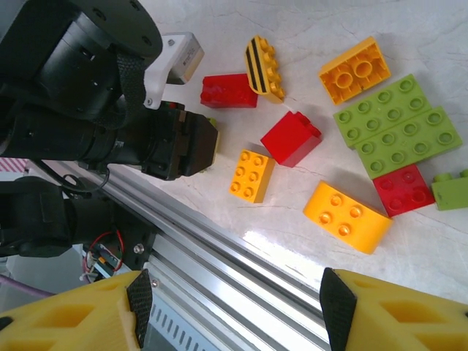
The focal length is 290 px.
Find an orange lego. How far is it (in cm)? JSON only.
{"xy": [251, 175], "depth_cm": 28.2}
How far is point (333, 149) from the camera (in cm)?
26.0
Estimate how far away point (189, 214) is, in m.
0.351
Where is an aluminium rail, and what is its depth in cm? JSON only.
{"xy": [241, 256], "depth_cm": 30.7}
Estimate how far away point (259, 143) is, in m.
0.302
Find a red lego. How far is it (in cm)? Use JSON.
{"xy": [292, 137], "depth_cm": 25.0}
